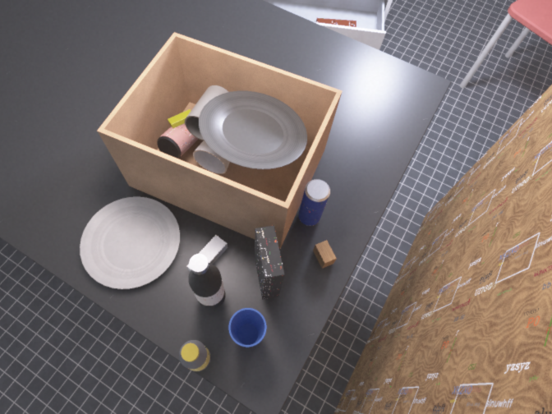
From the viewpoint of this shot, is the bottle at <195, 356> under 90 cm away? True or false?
true
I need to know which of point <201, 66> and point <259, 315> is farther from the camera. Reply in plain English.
It's point <201, 66>.
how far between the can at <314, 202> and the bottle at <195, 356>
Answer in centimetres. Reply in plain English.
About 37.3 cm apart.
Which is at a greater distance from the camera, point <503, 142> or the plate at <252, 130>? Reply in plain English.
Probably point <503, 142>.
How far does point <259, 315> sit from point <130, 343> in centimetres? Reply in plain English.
Around 92.2 cm, point to point.
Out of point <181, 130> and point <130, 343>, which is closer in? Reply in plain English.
That's point <181, 130>.
